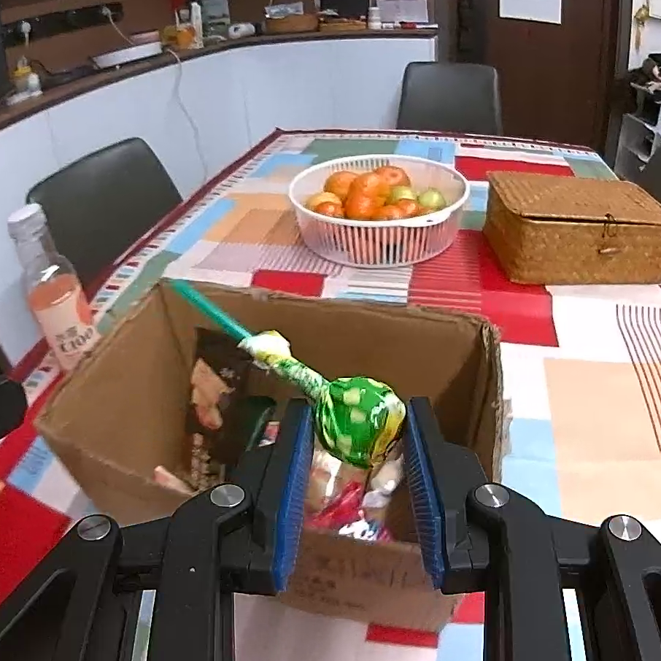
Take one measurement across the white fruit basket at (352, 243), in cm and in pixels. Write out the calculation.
True size ≈ 21.6 cm
Edge pixels: (295, 210), (463, 210)
Size in the image = 463 − 295 = 168 px
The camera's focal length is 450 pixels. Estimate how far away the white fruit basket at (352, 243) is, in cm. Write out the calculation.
Depth = focal length × true size / size in the image = 450 × 21.6 / 168 = 57.9 cm
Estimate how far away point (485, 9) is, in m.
1.915
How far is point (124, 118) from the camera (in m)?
1.198
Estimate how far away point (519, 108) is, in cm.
218.7
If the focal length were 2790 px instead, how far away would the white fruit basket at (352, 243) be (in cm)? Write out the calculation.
Depth = focal length × true size / size in the image = 2790 × 21.6 / 168 = 358.7 cm
